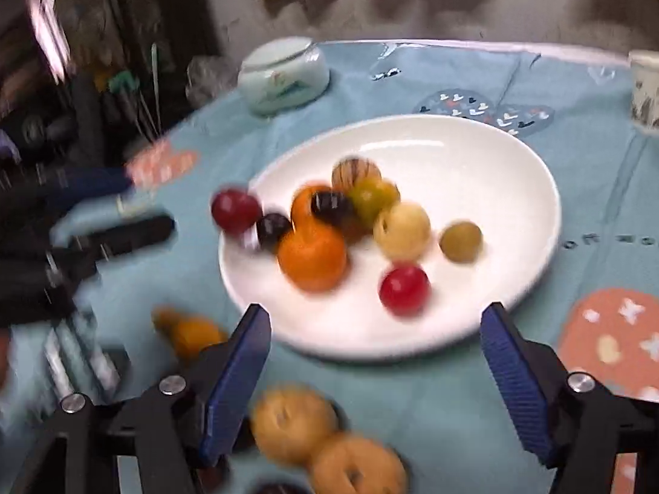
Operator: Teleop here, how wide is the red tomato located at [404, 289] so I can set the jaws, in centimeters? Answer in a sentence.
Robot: To fit around the red tomato located at [404, 289], the fingers should spread 3.0 cm.
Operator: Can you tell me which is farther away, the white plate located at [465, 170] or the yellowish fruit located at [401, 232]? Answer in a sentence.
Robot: Between the white plate located at [465, 170] and the yellowish fruit located at [401, 232], the greater distance from the camera belongs to the white plate.
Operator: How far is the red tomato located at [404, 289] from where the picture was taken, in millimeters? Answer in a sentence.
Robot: The camera is separated from the red tomato located at [404, 289] by 211 mm.
